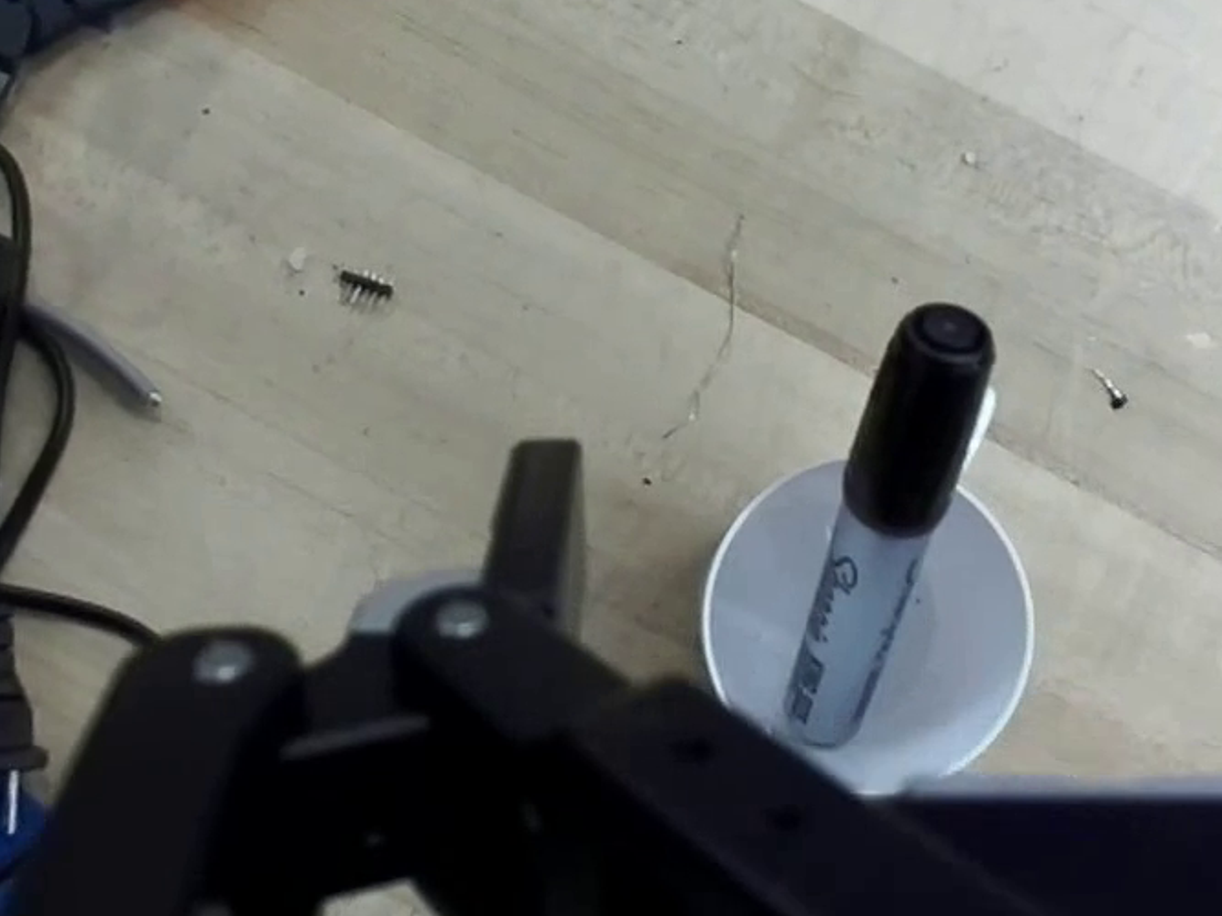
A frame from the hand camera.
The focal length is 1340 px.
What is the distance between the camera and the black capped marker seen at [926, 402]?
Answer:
9.9in
